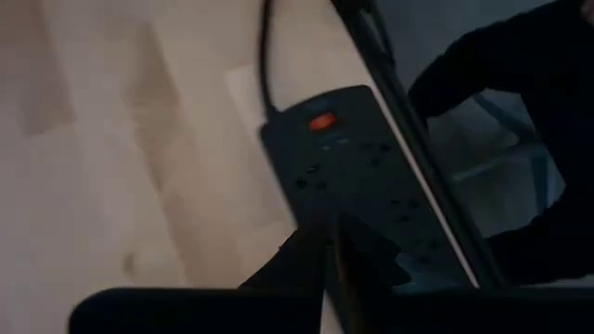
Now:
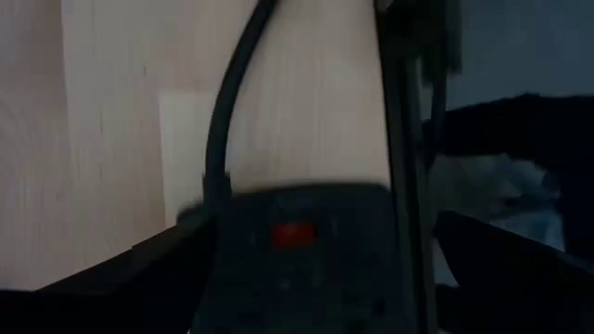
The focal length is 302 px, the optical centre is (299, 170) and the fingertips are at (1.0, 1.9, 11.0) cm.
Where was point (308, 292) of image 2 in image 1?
[344, 150]
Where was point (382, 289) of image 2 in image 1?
[382, 137]
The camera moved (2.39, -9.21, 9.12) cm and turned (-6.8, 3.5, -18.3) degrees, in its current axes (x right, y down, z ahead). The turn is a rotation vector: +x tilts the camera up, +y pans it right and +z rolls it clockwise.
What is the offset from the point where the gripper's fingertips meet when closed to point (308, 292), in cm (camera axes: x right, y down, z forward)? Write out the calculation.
Same point in image 1: (344, 150)
Lens distortion: small
Corrected for the turn = (344, 150) rotated by (6.8, -3.5, 18.3) degrees = (336, 127)
Shift in y = 127 - 292 = -165 px
Pixels from centre = 127 - 170 = -43 px
Depth = (focal length * move down - pixels from centre * move ahead) / shift = (302 * (-9.21) - (-43) * 9.12) / (-165) = (-2781.42 - (-392.16)) / (-165) = -2389.26 / (-165) = 14.5 cm
Right of the camera = (x - centre x) * depth / focal length = (308 - 299) * 14.5 / 302 = 0.4 cm
Down from the camera = (y - centre y) * depth / focal length = (292 - 170) * 14.5 / 302 = 5.9 cm
Offset = (right, down, depth) - fingertips = (0.4, 5.9, 14.5) - (1.0, 1.9, 11.0) = (-0.6, 4.0, 3.5) cm
Between the fingers? no
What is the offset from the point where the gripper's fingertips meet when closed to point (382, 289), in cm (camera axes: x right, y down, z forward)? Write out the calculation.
Same point in image 1: (382, 137)
Lens distortion: small
Corrected for the turn = (382, 137) rotated by (6.8, -3.5, 18.3) degrees = (376, 127)
Shift in y = 127 - 289 = -162 px
Pixels from centre = 127 - 170 = -43 px
Depth = (focal length * move down - pixels from centre * move ahead) / shift = (302 * (-9.21) - (-43) * 9.12) / (-162) = (-2781.42 - (-392.16)) / (-162) = -2389.26 / (-162) = 14.7 cm
Right of the camera = (x - centre x) * depth / focal length = (382 - 299) * 14.7 / 302 = 4.0 cm
Down from the camera = (y - centre y) * depth / focal length = (289 - 170) * 14.7 / 302 = 5.8 cm
Offset = (right, down, depth) - fingertips = (4.0, 5.8, 14.7) - (1.0, 1.9, 11.0) = (3.0, 3.9, 3.7) cm
Between the fingers? no
